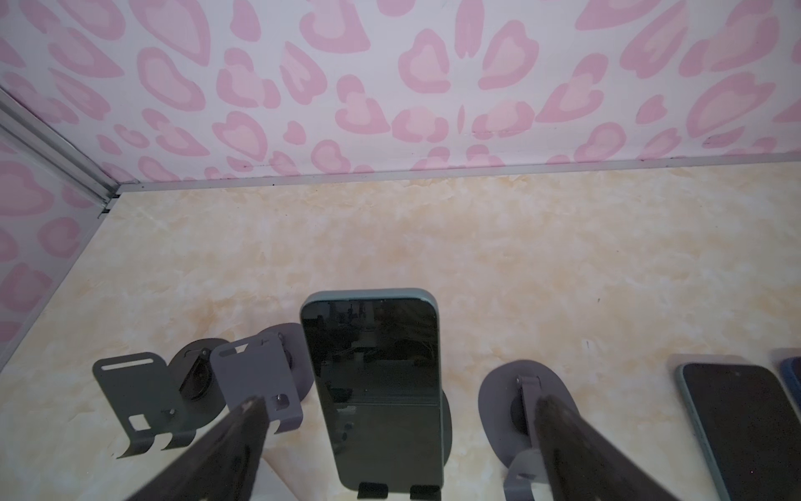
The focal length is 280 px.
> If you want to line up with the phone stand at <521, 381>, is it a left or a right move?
right
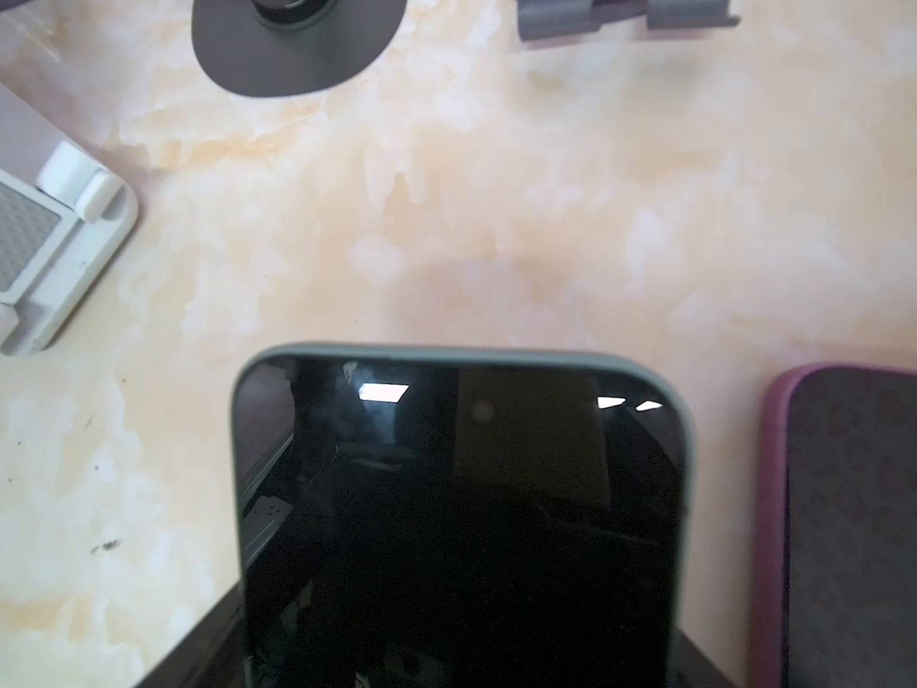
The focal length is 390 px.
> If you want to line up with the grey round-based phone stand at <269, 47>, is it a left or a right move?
left
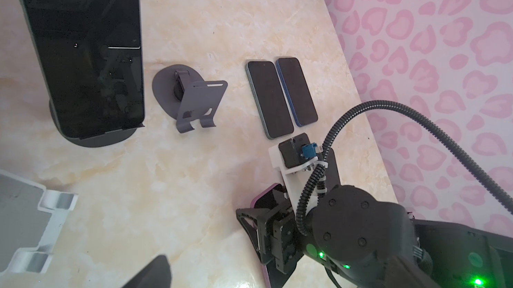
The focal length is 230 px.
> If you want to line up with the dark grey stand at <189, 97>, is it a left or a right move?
left
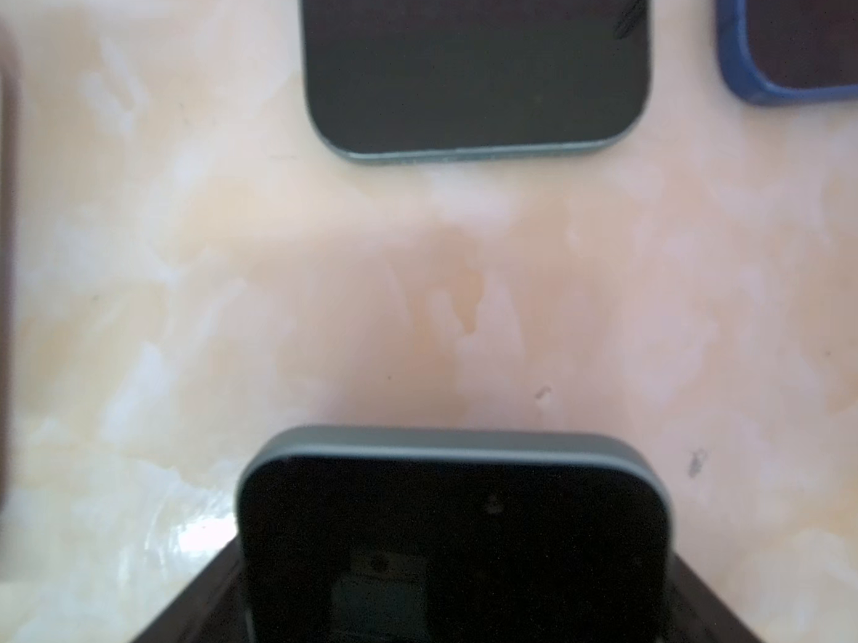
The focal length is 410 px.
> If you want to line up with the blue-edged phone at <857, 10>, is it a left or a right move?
right
